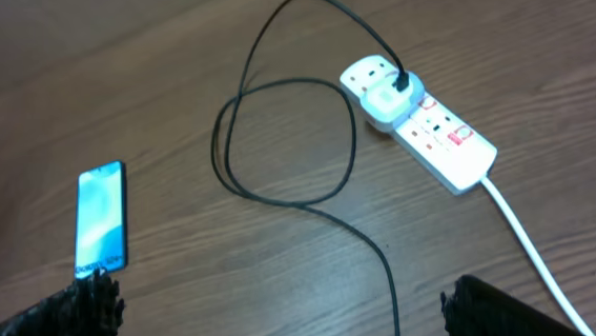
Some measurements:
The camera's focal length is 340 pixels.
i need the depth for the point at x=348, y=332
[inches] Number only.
14.0
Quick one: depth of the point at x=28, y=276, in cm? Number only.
46.2
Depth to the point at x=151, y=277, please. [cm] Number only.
42.3
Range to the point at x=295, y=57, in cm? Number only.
50.6
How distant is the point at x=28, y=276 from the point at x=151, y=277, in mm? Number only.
195
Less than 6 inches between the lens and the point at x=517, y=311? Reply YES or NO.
YES
